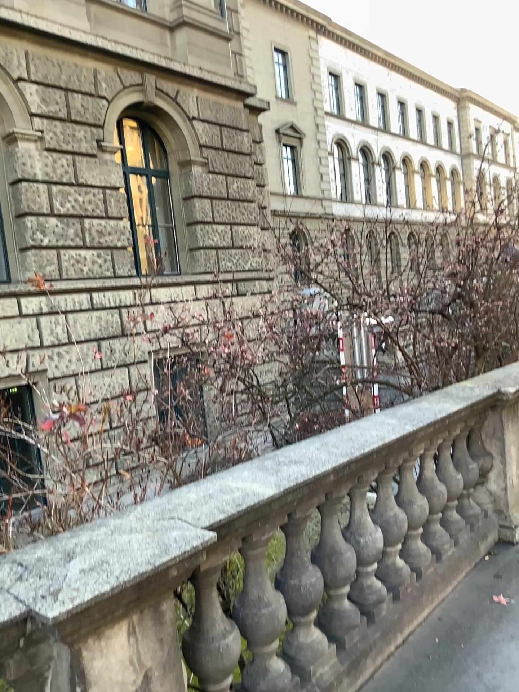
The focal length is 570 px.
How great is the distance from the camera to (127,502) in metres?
1.89

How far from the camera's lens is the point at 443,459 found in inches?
132

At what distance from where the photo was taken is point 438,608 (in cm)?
304

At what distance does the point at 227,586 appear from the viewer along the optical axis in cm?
227

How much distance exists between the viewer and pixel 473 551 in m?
3.57

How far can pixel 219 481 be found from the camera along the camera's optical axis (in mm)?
2037

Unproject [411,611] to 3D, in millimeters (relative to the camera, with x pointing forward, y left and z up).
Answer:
(2861, -763, -1362)

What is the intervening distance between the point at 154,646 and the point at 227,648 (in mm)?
443

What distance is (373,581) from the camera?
2762 millimetres

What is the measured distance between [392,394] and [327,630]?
7.67ft

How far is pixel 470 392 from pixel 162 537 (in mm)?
2412

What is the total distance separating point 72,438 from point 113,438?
138mm

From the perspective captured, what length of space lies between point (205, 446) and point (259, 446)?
1.29 feet

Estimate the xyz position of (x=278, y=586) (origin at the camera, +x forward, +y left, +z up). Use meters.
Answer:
(2.23, -0.08, -0.97)

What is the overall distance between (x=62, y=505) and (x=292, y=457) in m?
0.93

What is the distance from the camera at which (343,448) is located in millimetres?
2406

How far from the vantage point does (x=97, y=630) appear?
140 centimetres

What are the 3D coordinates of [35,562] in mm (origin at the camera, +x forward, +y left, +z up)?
(1451, 566, -568)
